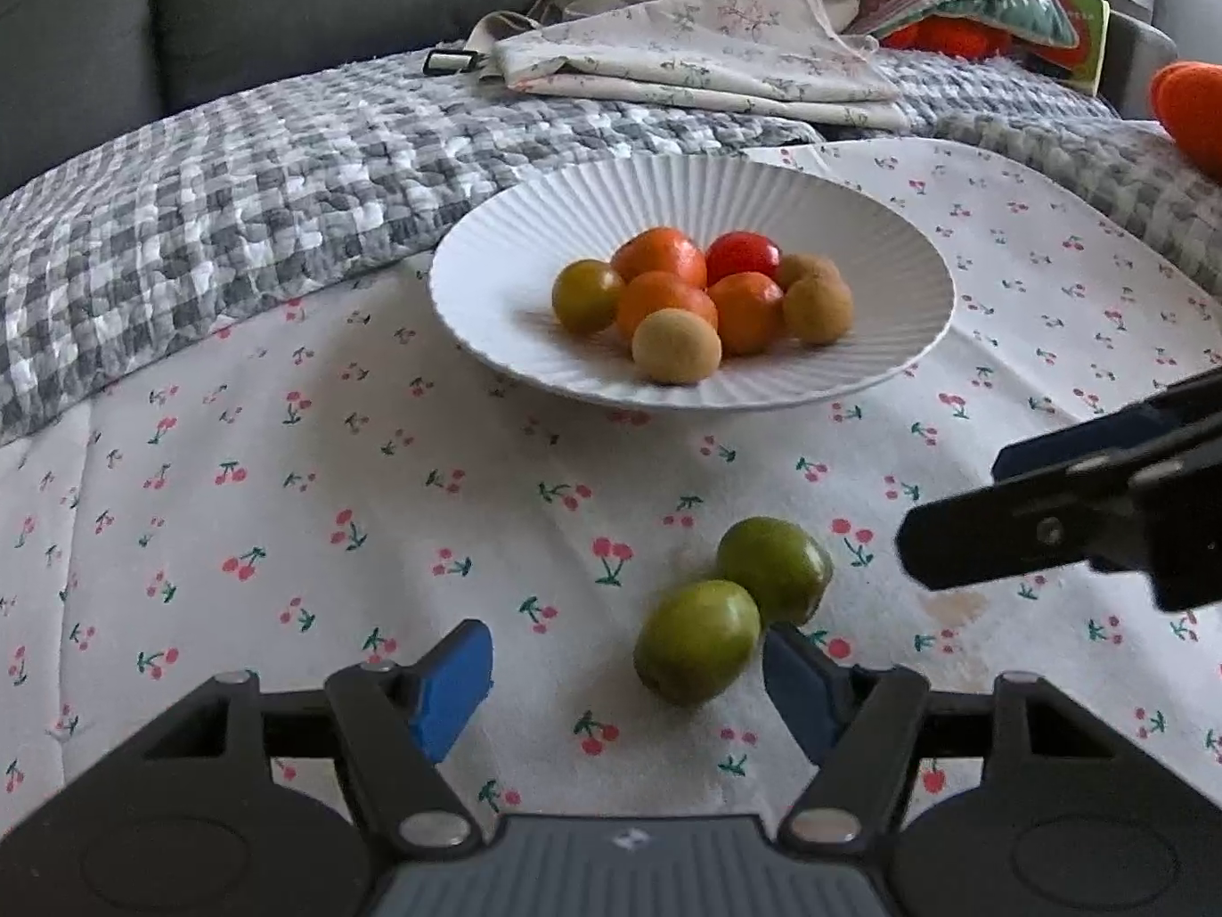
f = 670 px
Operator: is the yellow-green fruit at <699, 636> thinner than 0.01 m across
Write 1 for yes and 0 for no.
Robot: 0
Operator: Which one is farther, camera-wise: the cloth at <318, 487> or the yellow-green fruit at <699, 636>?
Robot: The cloth
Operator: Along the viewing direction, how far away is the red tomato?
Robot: Roughly 0.266 m
